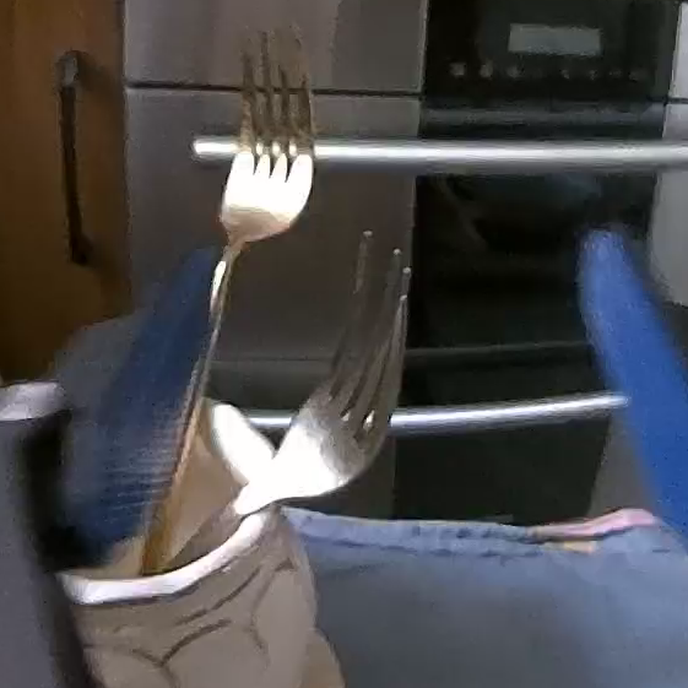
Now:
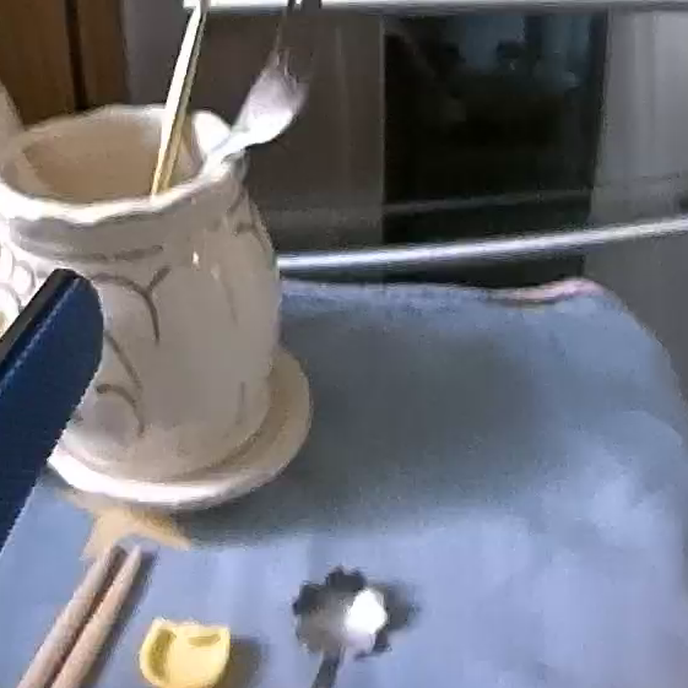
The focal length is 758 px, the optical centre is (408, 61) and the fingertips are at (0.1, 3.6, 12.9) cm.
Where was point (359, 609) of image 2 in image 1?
out of view
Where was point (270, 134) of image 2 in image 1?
[313, 489]
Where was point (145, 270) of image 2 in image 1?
[162, 642]
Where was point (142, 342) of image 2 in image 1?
out of view
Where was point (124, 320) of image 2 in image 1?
[139, 685]
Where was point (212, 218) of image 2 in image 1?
[245, 575]
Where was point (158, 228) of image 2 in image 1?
[179, 605]
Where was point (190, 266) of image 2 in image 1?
[216, 631]
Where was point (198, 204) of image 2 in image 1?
[228, 572]
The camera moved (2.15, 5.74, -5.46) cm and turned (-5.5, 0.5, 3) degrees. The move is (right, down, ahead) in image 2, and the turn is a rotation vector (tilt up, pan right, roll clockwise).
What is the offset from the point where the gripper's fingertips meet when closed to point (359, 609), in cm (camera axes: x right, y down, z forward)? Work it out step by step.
In image 1: out of view, so can't triangulate
Depth by eye ≈ 17.5 cm
Right of the camera ≈ -1.4 cm
Down from the camera ≈ 15.7 cm
From the fingertips = (right, down, depth) - fingertips = (-1.4, 15.7, 17.5) - (0.1, 3.6, 12.9) = (-1.5, 12.1, 4.6) cm
Would the fingertips close on that exact spot? no
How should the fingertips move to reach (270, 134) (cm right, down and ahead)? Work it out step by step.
In image 1: (313, 489)
Lens distortion: too large to triangulate
Depth by eye ≈ 20.0 cm
Right of the camera = (x - centre x) · depth / focal length = (270 - 408) · 20.0 / 758 = -3.6 cm
Down from the camera = (y - centre y) · depth / focal length = (134 - 61) · 20.0 / 758 = 1.9 cm
From the fingertips = (right, down, depth) - fingertips = (-3.6, 1.9, 20.0) - (0.1, 3.6, 12.9) = (-3.7, -1.7, 7.1) cm
Would the fingertips close on that exact spot? no
